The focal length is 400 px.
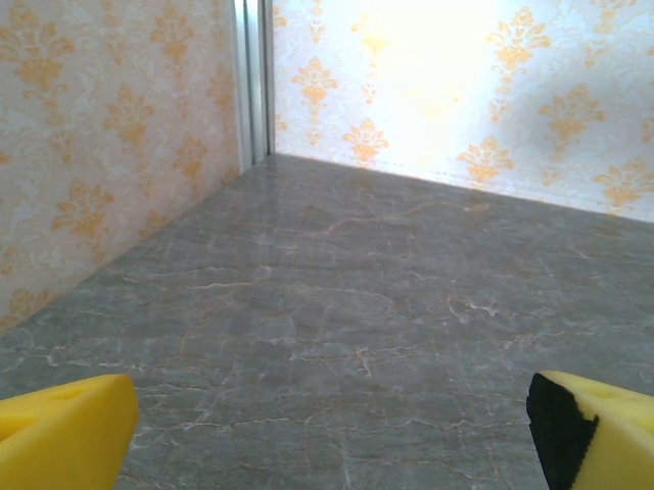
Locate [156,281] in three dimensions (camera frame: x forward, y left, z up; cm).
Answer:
(31.4, 12.9, -2.8)

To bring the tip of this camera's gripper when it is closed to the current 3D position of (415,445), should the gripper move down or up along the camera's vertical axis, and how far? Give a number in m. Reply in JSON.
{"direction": "down", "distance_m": 0.069}

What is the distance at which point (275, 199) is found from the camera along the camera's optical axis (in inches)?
17.32

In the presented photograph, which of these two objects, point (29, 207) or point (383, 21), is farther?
point (383, 21)

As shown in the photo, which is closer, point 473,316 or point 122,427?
point 122,427

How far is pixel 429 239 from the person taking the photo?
38.1cm

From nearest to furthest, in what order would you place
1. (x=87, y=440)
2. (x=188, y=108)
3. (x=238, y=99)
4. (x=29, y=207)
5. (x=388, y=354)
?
1. (x=87, y=440)
2. (x=388, y=354)
3. (x=29, y=207)
4. (x=188, y=108)
5. (x=238, y=99)

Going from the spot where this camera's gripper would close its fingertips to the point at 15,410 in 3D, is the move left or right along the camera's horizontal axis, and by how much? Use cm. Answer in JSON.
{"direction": "left", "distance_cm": 5.9}

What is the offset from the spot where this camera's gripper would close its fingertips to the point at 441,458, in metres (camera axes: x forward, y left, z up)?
(0.108, -0.059, -0.073)

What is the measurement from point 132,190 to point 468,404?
1.101 feet

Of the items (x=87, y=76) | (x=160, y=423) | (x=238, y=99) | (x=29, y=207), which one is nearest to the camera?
(x=160, y=423)

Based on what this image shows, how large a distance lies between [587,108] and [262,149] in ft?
1.23

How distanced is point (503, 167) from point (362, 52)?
20.9cm

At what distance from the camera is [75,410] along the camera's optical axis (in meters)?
0.08

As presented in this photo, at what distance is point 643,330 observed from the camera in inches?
11.20

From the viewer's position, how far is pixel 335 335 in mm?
272

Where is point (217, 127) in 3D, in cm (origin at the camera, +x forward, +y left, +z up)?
(48.2, 12.6, 14.3)

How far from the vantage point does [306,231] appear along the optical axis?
0.39 metres

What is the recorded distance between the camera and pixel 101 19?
31.0cm

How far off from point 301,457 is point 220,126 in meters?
0.40

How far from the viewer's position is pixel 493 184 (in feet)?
1.55

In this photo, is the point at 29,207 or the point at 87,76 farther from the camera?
the point at 87,76

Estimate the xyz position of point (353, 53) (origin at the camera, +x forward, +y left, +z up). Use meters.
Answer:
(0.463, -0.036, 0.223)

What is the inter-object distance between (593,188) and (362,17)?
31.4 centimetres

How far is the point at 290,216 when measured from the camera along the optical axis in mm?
409

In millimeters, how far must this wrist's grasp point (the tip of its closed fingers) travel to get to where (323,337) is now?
178

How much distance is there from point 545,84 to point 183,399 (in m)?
0.43
